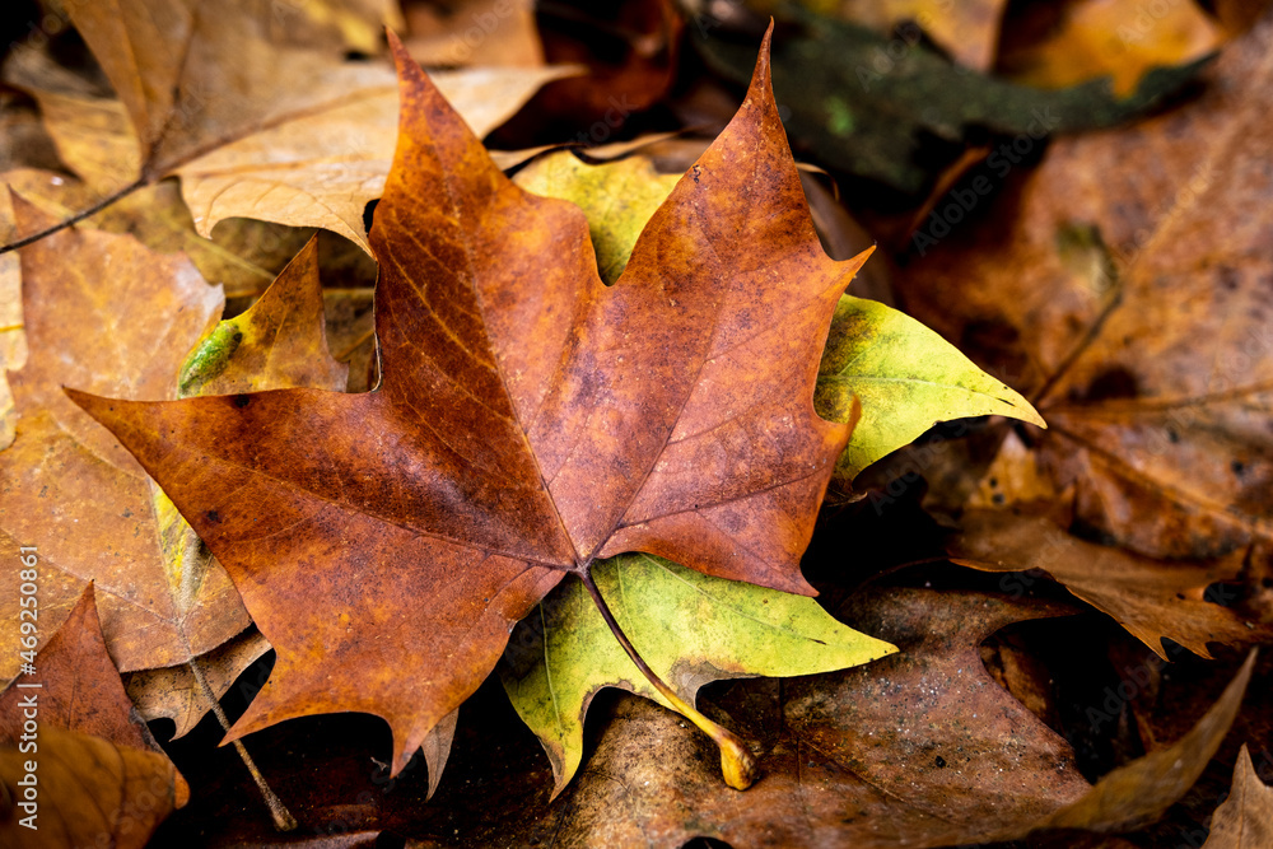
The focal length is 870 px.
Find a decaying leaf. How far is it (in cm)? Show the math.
Position in the image: (518, 421)
Edge pixels: (238, 587), (817, 243)
Size in pixels = √((817 - 238)² + (587 - 243)²) = 673 px
True size ≈ 13.4 cm
Depth = focal length × true size / size in pixels = 870 × 13.4 / 673 = 17.3 cm
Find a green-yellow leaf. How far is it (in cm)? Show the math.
Position in the image: (667, 642)
Edge pixels: (499, 668), (889, 645)
Size in pixels = √((889 - 499)² + (668 - 645)²) = 391 px
True size ≈ 8.1 cm
Depth = focal length × true size / size in pixels = 870 × 8.1 / 391 = 18.0 cm
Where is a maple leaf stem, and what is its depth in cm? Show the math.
Position in the image: (722, 736)
Edge pixels: (579, 575), (750, 784)
Size in pixels = √((750 - 579)² + (784 - 575)²) = 270 px
True size ≈ 5.2 cm
Depth = focal length × true size / size in pixels = 870 × 5.2 / 270 = 16.8 cm
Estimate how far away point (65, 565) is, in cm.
19.1
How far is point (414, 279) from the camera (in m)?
0.175
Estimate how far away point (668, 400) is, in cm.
17.4
